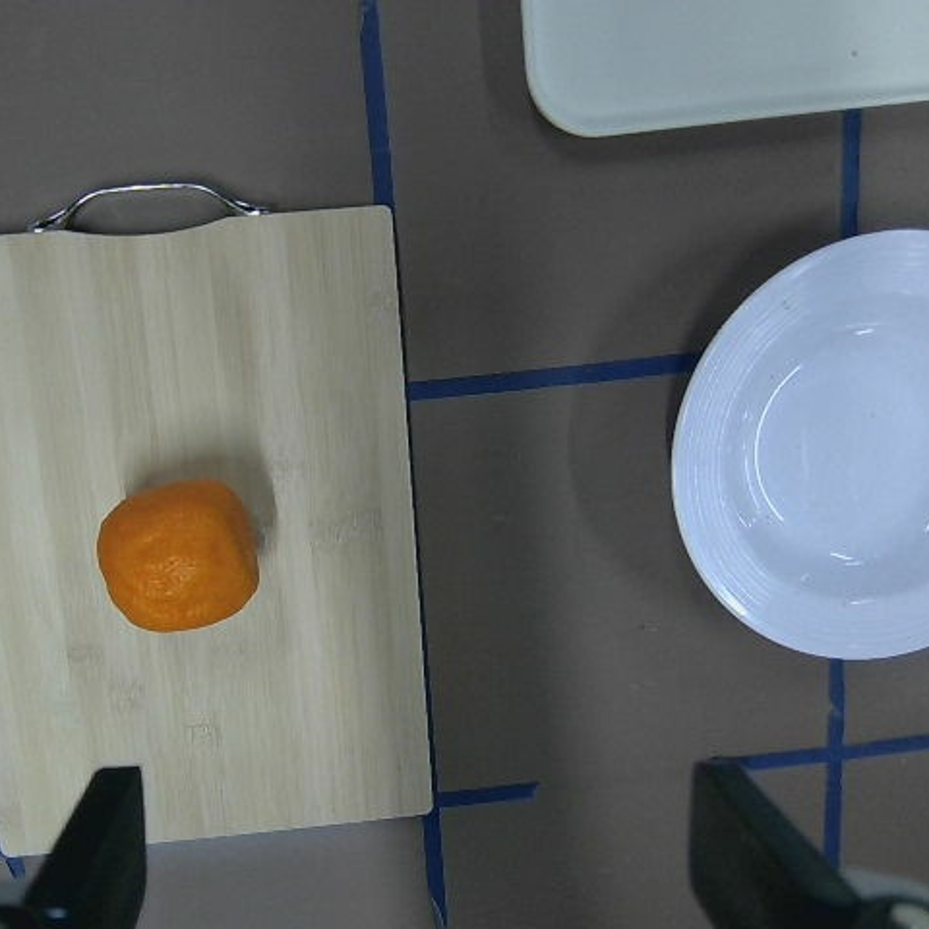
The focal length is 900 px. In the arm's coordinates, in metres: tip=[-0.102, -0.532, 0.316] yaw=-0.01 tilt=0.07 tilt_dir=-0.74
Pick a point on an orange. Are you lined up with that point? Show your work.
Orange: pixel (177, 556)
Going straight down, the gripper lands at: (335, 482)
Offset right in the picture ≈ -0.075 m
Offset up in the picture ≈ -0.020 m
Picture right, in the arm's axes = (cos(yaw), sin(yaw)) = (cos(-0.01), sin(-0.01)) = (1.000, -0.010)
Picture up, in the arm's axes = (-sin(yaw), cos(yaw)) = (0.010, 1.000)
Move = offset right × picture right + offset up × picture up = -0.075 × (1.000, -0.010) + (-0.020) × (0.010, 1.000) = (-0.075, -0.019) m
New position = tip + move = (-0.102, -0.532) + (-0.075, -0.019) = (-0.177, -0.551) m
Distance to move = √((-0.075)² + (-0.019)²) = 0.077 m
Lined up (within 0.02 m)? 0.077 ≥ 0.02, so no
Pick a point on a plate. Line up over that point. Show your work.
Plate: pixel (813, 430)
Going straight down, the gripper lands at: (335, 482)
Offset right in the picture ≈ 0.256 m
Offset up in the picture ≈ 0.022 m
Picture right, in the arm's axes = (cos(yaw), sin(yaw)) = (cos(-0.01), sin(-0.01)) = (1.000, -0.010)
Picture up, in the arm's axes = (-sin(yaw), cos(yaw)) = (0.010, 1.000)
Move = offset right × picture right + offset up × picture up = 0.256 × (1.000, -0.010) + 0.022 × (0.010, 1.000) = (0.256, 0.019) m
New position = tip + move = (-0.102, -0.532) + (0.256, 0.019) = (0.154, -0.513) m
Distance to move = √(0.256² + 0.019²) = 0.257 m
Lined up before moving (within 0.02 m)? 0.257 ≥ 0.02, so no
